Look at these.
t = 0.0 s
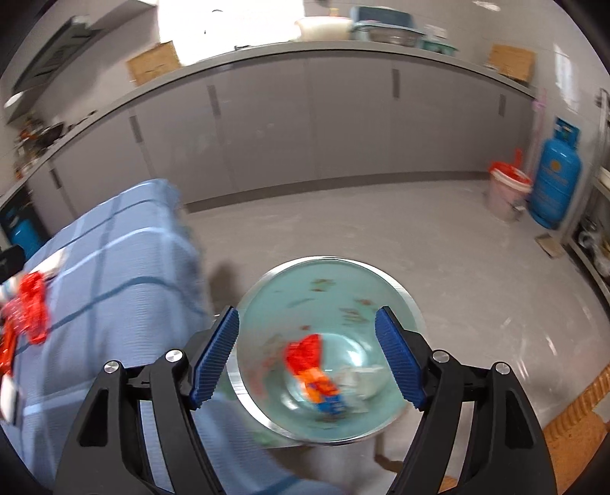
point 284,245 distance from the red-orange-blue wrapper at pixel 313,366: 65.6cm.
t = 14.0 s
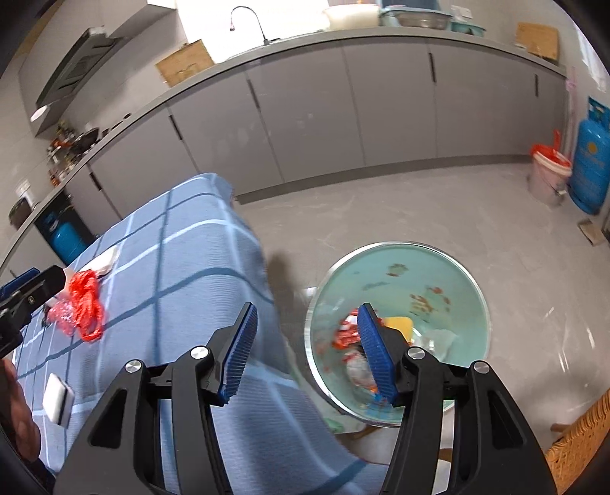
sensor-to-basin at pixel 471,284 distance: 23.0cm.
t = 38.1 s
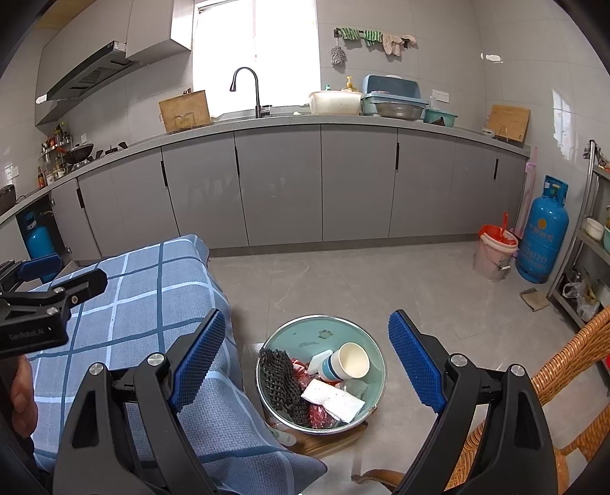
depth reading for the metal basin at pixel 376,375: 35.9cm.
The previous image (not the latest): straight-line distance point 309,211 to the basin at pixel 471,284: 93.3cm.
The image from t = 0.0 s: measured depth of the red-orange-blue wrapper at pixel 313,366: 36.3cm.
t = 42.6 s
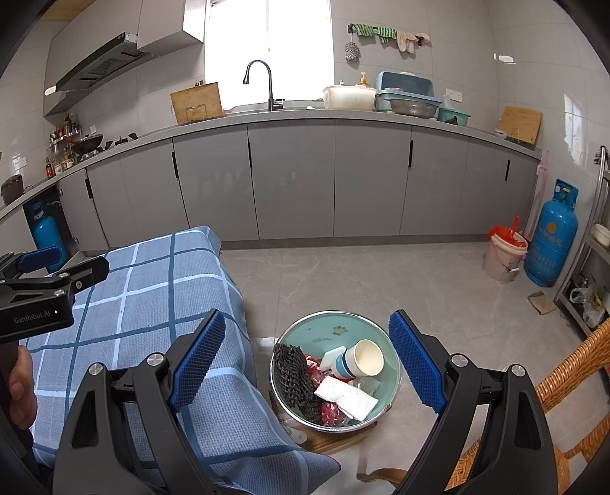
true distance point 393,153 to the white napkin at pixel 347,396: 114.2cm.
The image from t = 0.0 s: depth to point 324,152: 108.7cm.
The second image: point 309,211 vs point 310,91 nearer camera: Point 310,91.
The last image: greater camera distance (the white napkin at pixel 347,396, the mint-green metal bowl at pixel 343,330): The mint-green metal bowl.
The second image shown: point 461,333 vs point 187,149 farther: Point 187,149.
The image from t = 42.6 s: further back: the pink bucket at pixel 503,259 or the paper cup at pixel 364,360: The pink bucket.
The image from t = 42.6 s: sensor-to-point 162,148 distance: 104.4cm.
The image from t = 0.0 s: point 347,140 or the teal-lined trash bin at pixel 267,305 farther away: Point 347,140.
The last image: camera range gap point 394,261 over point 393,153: 17.9cm.
